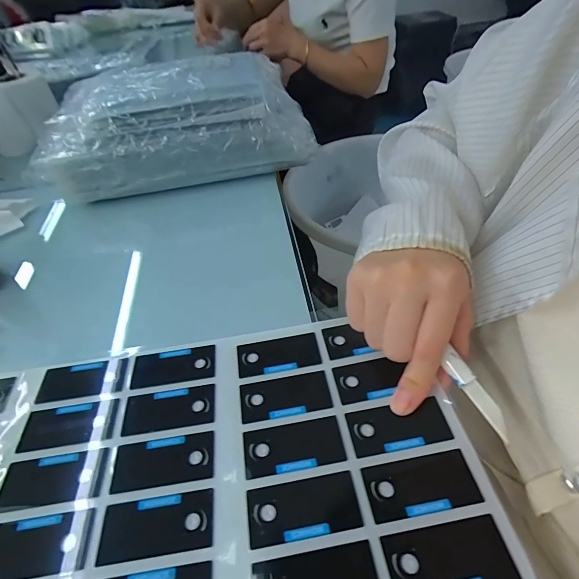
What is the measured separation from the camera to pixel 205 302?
534 mm

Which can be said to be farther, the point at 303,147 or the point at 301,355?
the point at 303,147

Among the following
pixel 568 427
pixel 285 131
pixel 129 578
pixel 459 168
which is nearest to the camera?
pixel 129 578

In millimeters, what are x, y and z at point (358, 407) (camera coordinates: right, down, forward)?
(44, 75, 226)

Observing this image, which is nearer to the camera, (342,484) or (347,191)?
(342,484)

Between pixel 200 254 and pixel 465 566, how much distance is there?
43.0 cm

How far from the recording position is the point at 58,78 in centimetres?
58.7

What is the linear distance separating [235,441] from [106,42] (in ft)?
4.635

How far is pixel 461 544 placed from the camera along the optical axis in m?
0.174

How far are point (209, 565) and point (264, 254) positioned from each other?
39.6cm

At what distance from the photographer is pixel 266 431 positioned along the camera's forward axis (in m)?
0.220

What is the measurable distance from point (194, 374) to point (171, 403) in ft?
0.080

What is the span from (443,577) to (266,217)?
409 millimetres

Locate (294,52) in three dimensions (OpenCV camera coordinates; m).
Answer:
(0.011, -0.545, 0.809)

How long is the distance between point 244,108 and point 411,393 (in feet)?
1.083

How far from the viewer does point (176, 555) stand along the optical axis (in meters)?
0.179

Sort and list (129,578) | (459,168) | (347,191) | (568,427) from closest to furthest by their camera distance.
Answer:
(129,578) < (568,427) < (459,168) < (347,191)

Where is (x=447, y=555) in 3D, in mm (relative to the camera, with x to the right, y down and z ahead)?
(77, 130, 172)

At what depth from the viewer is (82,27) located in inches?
48.11

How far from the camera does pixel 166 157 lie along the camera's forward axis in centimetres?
38.6

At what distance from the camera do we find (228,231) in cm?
48.7

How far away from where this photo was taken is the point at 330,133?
0.941 meters

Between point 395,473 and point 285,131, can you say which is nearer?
point 395,473
